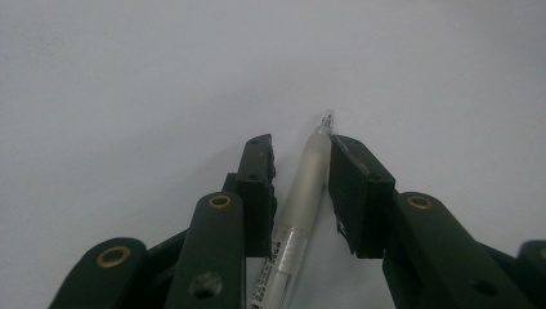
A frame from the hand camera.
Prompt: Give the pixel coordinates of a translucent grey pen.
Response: column 303, row 187

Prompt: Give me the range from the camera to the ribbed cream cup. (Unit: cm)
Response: Can't see any ribbed cream cup.

